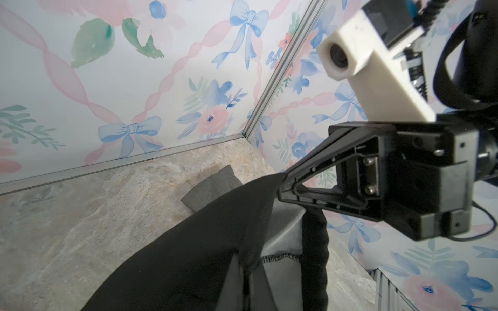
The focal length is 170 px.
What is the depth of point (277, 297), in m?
0.184
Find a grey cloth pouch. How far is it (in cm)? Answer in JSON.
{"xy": [222, 182], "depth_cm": 46.6}
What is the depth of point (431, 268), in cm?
53.1
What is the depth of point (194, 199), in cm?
42.0
